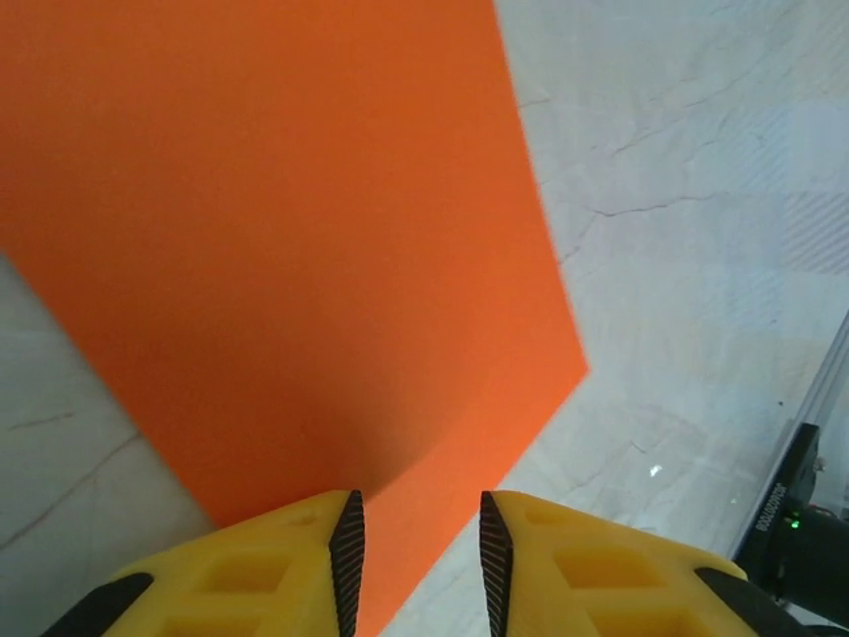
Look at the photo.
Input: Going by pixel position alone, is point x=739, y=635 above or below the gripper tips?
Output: below
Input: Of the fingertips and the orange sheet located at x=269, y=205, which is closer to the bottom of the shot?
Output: the fingertips
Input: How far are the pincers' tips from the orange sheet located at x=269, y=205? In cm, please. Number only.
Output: 5.9
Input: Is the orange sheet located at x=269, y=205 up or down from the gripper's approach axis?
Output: up
